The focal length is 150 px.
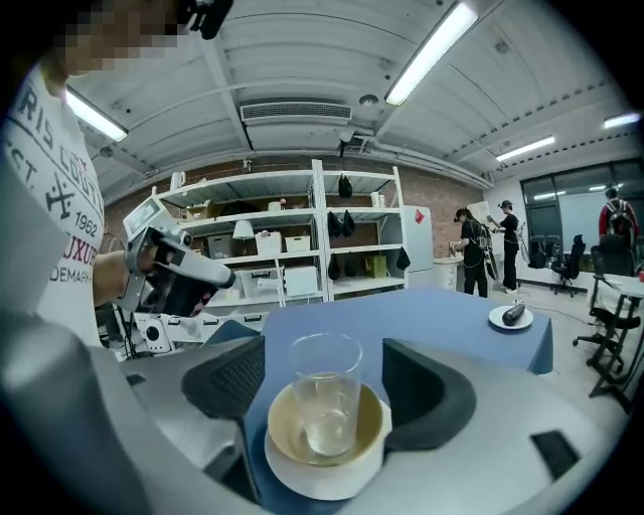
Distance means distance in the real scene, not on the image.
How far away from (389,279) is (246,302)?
64.57 inches

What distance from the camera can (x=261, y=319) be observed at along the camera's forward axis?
136.2 cm

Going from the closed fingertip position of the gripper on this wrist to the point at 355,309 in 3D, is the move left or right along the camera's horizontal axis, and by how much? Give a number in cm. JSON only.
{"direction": "right", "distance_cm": 13.2}

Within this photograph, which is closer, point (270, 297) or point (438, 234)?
point (270, 297)

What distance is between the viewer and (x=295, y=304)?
1.473 meters

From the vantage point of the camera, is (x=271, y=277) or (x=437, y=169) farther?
(x=437, y=169)

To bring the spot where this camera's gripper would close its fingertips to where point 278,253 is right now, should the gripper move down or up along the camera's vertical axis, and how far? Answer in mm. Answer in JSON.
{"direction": "up", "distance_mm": 133}

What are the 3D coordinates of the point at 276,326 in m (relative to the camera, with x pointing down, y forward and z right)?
(0.201, 0.444, -0.143)

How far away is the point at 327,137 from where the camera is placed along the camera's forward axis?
165.8 centimetres

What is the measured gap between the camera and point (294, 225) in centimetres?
199.7

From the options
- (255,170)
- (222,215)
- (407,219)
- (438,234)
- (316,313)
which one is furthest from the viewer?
(438,234)

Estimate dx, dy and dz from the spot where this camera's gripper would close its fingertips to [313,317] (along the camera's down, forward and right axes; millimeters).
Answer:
(135, 392, -21)

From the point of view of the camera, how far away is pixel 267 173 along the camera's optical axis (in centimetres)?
133.8

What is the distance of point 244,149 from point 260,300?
6.801ft

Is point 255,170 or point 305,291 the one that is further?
point 255,170

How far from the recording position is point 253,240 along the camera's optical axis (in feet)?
6.100

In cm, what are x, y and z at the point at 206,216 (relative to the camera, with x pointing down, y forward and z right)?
(-46.5, 128.9, -116.9)

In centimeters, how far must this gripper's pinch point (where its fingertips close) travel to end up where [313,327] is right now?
35.3

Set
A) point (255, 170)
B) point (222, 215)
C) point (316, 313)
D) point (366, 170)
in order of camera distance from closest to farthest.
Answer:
point (316, 313)
point (222, 215)
point (255, 170)
point (366, 170)

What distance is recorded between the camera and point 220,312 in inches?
52.10

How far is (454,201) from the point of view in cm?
253.2

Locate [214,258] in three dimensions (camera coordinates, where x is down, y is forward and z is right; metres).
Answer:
(-0.043, 1.318, -1.059)

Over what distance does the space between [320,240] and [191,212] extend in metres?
1.370

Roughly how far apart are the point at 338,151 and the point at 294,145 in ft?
2.104

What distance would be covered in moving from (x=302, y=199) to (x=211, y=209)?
1.147 meters

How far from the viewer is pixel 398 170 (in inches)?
89.45

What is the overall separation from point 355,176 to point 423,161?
167.4 centimetres
